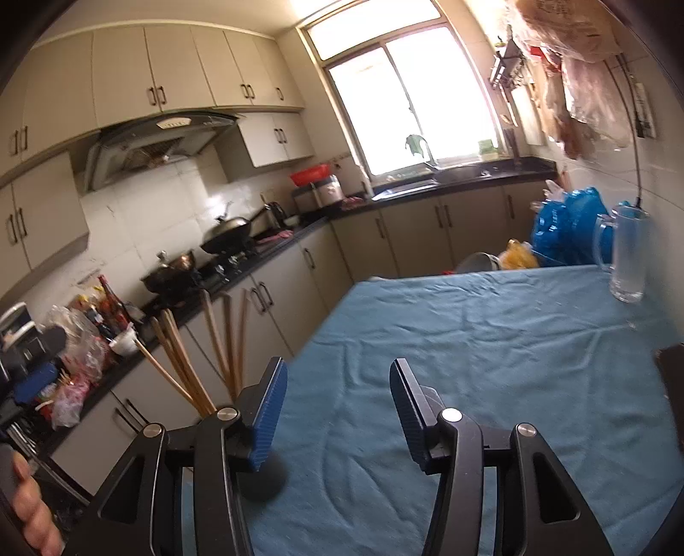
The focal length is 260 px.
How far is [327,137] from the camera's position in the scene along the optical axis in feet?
6.27

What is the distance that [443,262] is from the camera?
4.854ft

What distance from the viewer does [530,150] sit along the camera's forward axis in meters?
1.18

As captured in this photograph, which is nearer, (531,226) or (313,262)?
(531,226)

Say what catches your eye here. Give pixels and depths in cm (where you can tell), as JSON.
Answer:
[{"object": "cloth", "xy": [470, 364], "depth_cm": 31.9}, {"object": "chopsticks", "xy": [192, 364]}, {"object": "metal bowl", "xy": [478, 261], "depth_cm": 79.4}, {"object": "holder", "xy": [265, 478], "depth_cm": 22.2}, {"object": "clear glass mug", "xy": [629, 252]}]

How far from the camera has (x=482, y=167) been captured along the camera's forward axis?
1376 millimetres

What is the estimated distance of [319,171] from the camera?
6.202 feet

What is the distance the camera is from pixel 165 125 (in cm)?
80.4

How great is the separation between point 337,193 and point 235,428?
5.744 ft

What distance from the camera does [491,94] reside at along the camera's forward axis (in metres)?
1.15

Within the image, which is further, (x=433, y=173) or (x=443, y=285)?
(x=433, y=173)

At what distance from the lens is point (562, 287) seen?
1.160ft

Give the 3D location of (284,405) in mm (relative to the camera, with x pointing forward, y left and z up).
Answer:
(371, 80, -169)

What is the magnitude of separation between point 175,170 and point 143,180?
24.3 cm

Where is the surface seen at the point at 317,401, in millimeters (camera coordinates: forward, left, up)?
(360, 28, -155)

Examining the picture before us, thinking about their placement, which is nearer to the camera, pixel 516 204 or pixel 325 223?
pixel 516 204

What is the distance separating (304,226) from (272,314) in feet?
2.11

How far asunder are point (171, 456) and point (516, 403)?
322 millimetres
